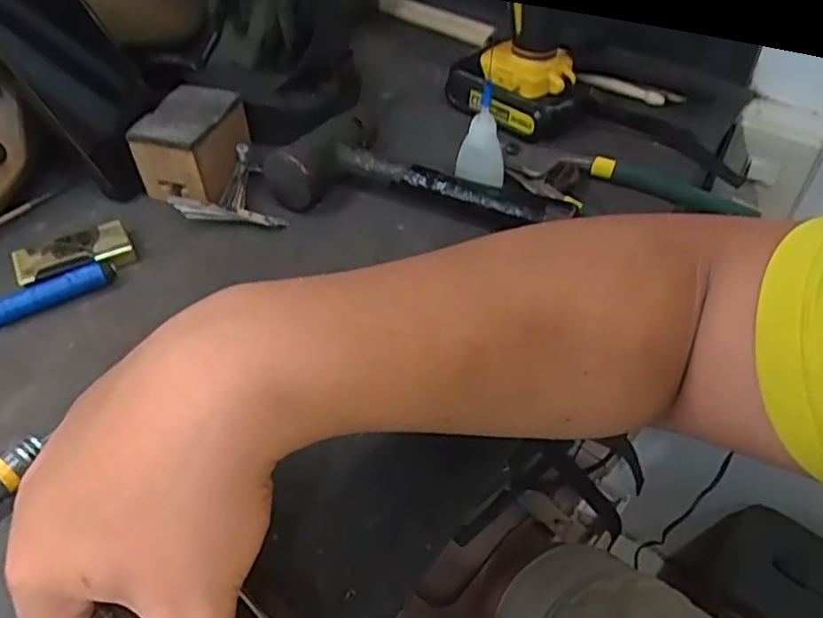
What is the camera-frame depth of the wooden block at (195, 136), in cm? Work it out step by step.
Edge pixels: (126, 139), (250, 139)
Actual span parallel to the image plane ≈ 9.1 cm
Span in the image = 250 - 126 = 124 px
Focal length ≈ 650 px
Depth = focal length * actual span / span in the image = 650 * 9.1 / 124 = 47.7 cm
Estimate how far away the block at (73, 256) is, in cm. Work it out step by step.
Edge pixels: (14, 275), (130, 239)
Actual span parallel to the image plane ≈ 7.8 cm
Span in the image = sqrt((130 - 14)^2 + (275 - 239)^2) = 121 px
Depth = focal length * actual span / span in the image = 650 * 7.8 / 121 = 41.9 cm
